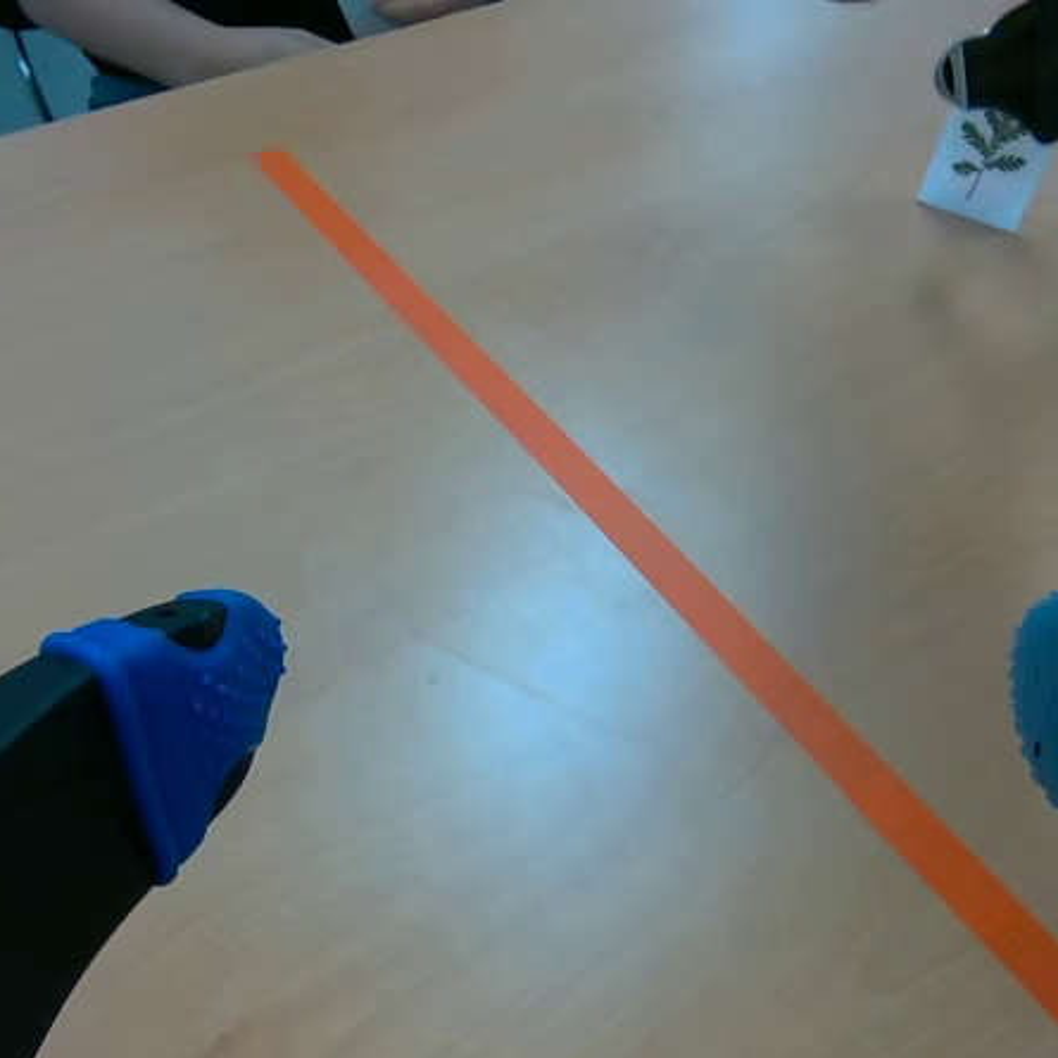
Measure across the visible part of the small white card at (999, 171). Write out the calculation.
Physical span ≈ 5.7 cm
Opposite edges: (937, 147), (1037, 187)
Apparent span = √((1037 − 937)² + (187 − 147)²) = 108 px
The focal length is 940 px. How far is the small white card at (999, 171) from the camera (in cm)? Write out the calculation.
Distance from the camera = focal length × physical span / apparent span = 940 × 5.7 / 108 = 49.6 cm
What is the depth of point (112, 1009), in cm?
27.0
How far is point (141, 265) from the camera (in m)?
0.467
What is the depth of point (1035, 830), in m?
0.314
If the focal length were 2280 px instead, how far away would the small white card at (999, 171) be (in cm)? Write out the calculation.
Distance from the camera = focal length × physical span / apparent span = 2280 × 5.7 / 108 = 120.3 cm
